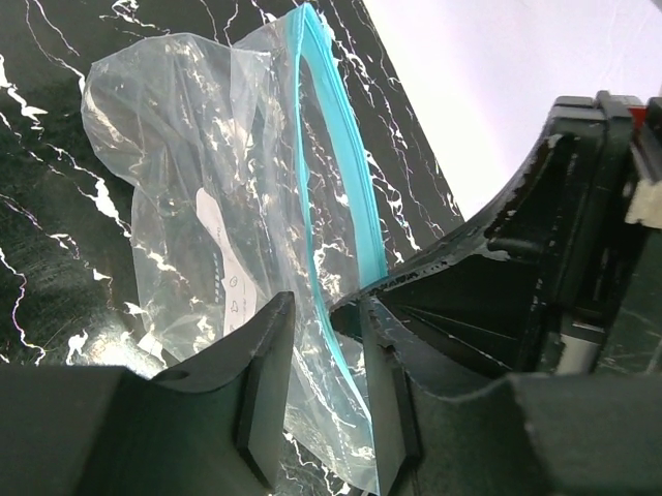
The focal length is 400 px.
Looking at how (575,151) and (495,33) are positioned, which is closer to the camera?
(575,151)

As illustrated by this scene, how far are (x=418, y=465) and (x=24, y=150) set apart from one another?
307 mm

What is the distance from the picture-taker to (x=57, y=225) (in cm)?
26.7

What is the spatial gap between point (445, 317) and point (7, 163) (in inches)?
11.05

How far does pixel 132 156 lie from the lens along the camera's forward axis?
0.296 metres

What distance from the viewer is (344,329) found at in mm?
172

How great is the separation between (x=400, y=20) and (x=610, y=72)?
25.6 cm

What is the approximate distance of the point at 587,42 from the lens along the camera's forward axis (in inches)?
17.24

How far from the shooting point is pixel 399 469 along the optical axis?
0.070 meters

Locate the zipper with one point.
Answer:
[345,176]

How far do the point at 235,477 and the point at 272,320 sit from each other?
48 mm

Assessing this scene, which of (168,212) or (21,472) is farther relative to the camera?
(168,212)

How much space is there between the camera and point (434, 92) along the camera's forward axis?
0.559m

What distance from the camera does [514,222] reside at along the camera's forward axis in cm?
10.9

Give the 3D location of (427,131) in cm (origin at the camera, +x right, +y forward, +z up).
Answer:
(13.0, 54.7, 16.3)

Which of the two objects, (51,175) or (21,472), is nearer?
(21,472)

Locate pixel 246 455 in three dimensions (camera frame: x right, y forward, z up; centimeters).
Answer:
(-1.3, 6.2, -3.1)

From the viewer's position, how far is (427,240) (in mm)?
529
